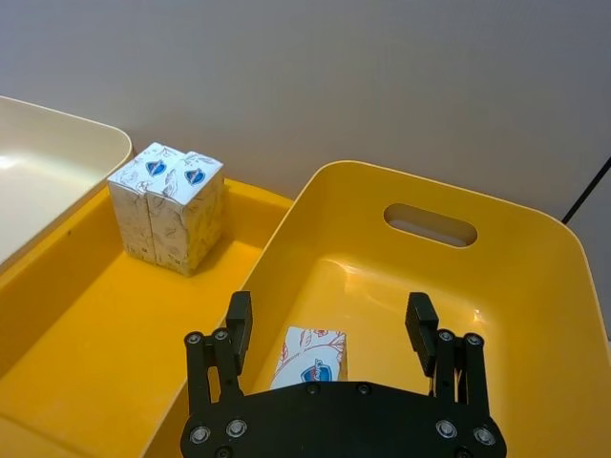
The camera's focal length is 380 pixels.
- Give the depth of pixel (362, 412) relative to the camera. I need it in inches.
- 4 inches
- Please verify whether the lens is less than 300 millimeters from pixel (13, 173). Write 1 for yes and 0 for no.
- 0
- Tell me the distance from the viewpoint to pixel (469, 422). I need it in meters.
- 0.11 meters
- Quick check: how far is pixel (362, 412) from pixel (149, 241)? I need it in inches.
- 11 inches
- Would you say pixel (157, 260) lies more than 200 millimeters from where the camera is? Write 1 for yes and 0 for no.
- 1
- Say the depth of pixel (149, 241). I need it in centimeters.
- 33 centimeters
